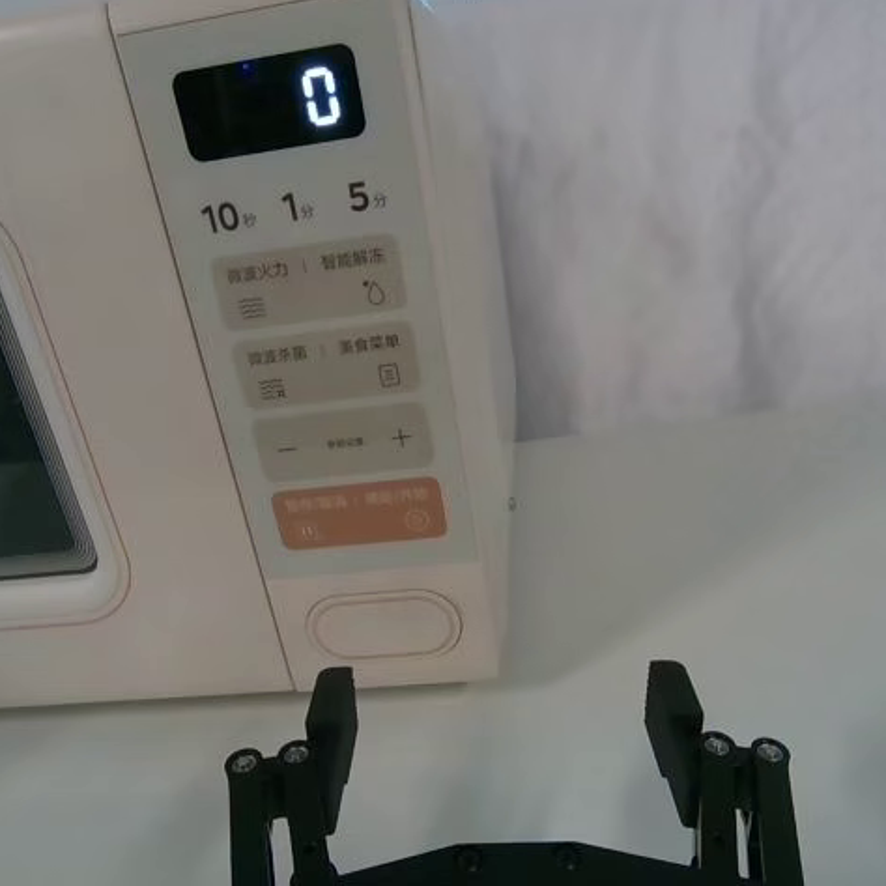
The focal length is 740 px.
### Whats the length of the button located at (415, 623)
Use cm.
5.6

